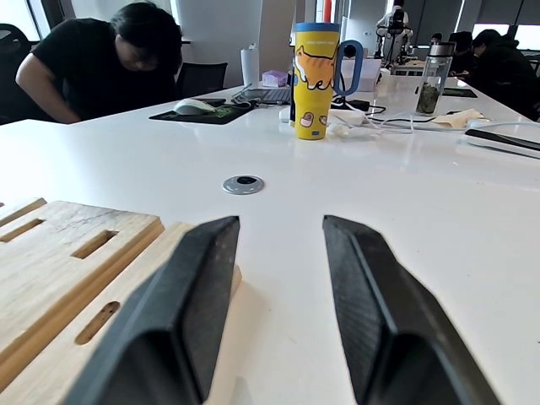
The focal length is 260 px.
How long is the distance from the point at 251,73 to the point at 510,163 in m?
1.107

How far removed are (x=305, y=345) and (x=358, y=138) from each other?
49.0 centimetres

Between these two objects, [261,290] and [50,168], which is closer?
[261,290]

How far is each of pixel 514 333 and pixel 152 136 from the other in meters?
0.649

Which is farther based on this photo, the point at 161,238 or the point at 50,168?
the point at 50,168

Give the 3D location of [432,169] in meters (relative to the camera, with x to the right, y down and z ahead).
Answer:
(0.251, -0.072, 0.408)

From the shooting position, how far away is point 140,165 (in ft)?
1.393

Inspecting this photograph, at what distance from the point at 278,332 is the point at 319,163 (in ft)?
1.042

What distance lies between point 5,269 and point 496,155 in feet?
2.199

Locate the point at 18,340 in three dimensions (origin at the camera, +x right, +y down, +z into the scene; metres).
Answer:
(-0.132, 0.065, 0.129)

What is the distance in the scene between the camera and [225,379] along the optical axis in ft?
0.480

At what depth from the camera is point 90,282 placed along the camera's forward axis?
0.569 feet

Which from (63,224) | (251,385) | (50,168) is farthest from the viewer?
(50,168)

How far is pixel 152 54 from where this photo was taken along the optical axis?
92.3cm

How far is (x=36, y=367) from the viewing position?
0.127 metres

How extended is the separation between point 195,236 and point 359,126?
640 millimetres

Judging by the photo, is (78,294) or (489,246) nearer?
(78,294)

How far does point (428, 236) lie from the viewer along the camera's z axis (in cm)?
25.8

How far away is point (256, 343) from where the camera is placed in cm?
16.4

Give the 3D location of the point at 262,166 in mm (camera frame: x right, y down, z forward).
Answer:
(-19, -79, 422)

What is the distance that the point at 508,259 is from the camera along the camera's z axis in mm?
229

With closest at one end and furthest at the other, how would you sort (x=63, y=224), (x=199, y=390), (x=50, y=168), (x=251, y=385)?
(x=199, y=390) → (x=251, y=385) → (x=63, y=224) → (x=50, y=168)

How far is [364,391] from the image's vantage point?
6.3 centimetres
